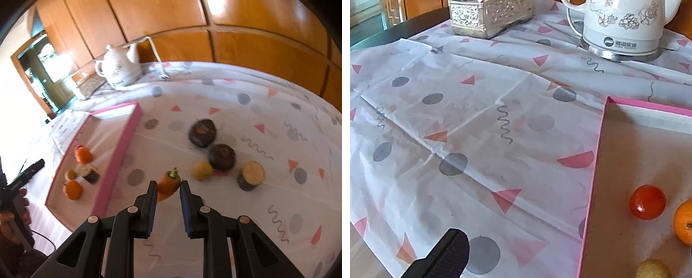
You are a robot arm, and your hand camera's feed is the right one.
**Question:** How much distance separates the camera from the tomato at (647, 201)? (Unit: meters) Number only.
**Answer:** 0.185

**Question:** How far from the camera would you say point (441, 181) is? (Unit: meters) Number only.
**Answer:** 0.247

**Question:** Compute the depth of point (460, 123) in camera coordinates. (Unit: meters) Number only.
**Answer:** 0.315

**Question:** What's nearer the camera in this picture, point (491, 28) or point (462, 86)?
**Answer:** point (462, 86)

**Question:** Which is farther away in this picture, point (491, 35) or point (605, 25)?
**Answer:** point (491, 35)

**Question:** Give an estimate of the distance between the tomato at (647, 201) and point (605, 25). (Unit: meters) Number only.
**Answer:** 0.329

